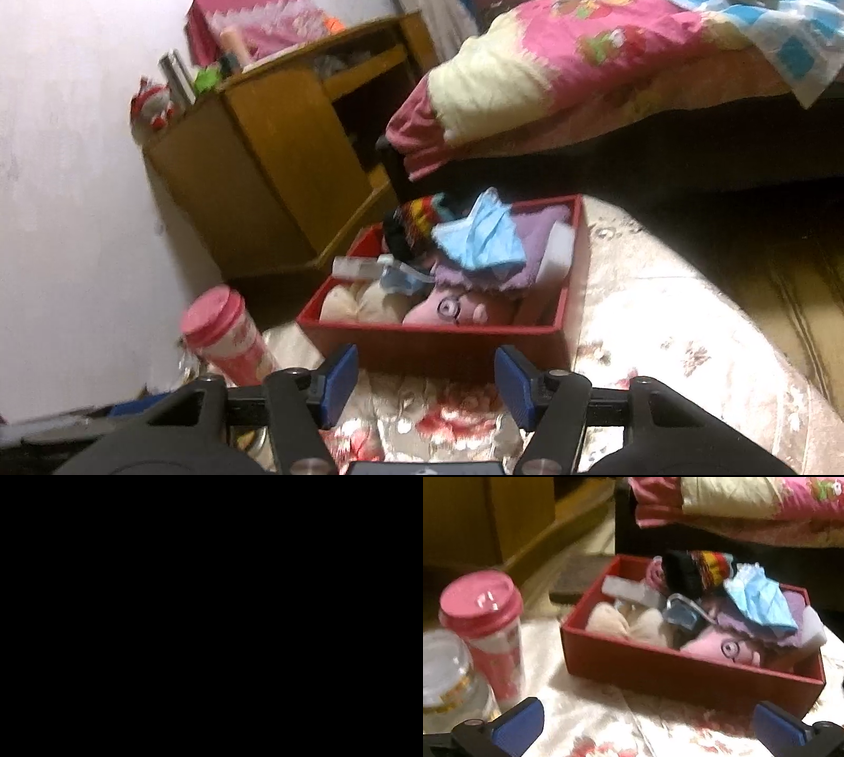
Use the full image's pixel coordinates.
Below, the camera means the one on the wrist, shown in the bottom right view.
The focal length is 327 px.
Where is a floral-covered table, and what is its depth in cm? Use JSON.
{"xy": [608, 726], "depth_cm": 31.9}
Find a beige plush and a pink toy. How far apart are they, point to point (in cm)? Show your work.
Beige plush: at (625, 620), depth ~ 35.4 cm
Pink toy: at (721, 648), depth ~ 32.8 cm
Offset across the image ~ 10.3 cm
Depth offset = 35.4 - 32.8 = 2.6 cm
Total distance = sqrt(offset across the image**2 + depth offset**2) = sqrt(10.3**2 + 2.6**2) = 10.6 cm
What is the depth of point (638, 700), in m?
0.348
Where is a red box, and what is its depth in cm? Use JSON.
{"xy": [687, 678], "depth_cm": 32.5}
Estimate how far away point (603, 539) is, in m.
1.256
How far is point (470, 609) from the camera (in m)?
0.239
